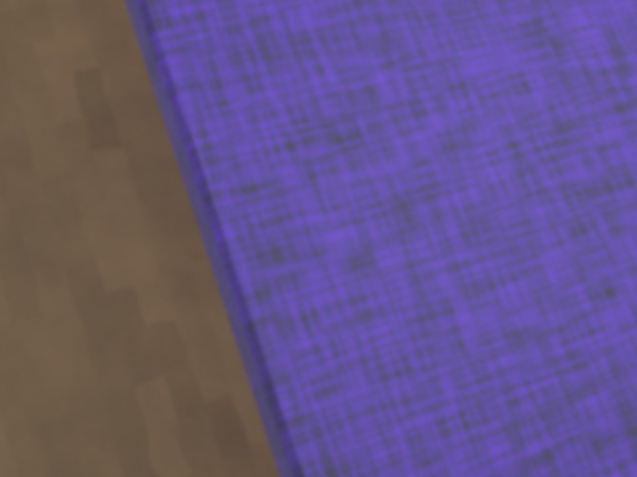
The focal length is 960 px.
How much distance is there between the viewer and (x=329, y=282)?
211 millimetres

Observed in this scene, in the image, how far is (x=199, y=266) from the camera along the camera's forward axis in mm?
930

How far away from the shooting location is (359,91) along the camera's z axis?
0.227 meters

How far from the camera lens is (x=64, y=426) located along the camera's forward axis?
0.871 meters

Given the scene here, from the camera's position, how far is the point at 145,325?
0.907 meters

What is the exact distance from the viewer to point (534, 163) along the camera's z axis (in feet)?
0.740

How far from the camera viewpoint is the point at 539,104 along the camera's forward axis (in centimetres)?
23.1

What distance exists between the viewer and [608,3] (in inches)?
9.58
